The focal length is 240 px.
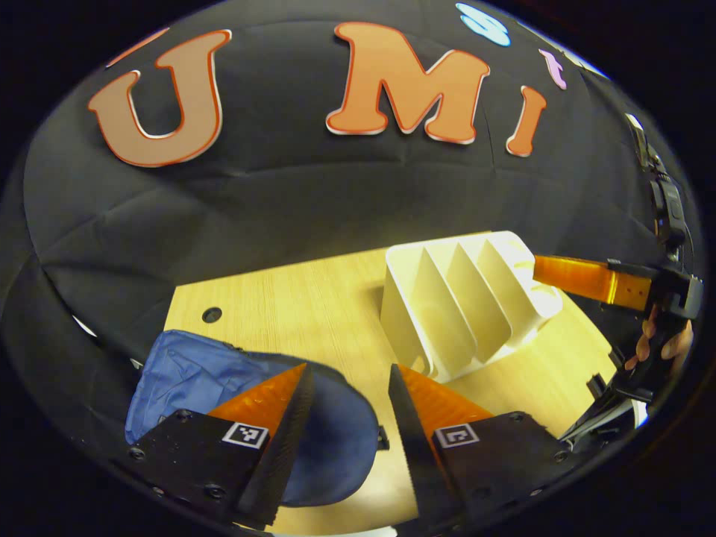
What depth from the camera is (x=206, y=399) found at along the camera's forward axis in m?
0.26

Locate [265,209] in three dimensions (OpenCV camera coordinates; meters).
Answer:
(-0.203, -0.150, 0.484)

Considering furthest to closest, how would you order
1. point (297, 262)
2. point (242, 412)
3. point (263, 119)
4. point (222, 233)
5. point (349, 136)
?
1. point (297, 262)
2. point (222, 233)
3. point (349, 136)
4. point (263, 119)
5. point (242, 412)

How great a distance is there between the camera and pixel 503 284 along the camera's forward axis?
43.7cm

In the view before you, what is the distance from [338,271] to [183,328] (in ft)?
1.50

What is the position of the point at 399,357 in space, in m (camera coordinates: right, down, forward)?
(0.084, 0.201, 0.440)

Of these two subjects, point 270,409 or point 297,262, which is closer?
point 270,409

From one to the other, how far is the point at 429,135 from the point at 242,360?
622 millimetres

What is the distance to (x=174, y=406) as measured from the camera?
229 mm

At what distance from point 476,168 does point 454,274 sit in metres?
0.36

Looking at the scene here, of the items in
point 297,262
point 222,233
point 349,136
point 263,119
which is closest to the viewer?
point 263,119

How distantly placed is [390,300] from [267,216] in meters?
0.34

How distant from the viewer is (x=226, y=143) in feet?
1.06

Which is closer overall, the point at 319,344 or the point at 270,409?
the point at 270,409

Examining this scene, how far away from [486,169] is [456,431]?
2.363 feet

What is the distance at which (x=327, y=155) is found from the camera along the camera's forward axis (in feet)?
1.38

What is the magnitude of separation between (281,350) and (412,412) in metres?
0.43

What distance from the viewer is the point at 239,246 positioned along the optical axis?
545mm

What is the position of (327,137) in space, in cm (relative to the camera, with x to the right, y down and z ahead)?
(-5.3, -28.0, 38.5)

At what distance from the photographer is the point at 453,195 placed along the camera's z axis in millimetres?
613

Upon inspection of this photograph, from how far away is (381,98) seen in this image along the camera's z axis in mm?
335

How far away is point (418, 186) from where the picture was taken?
56.2 centimetres
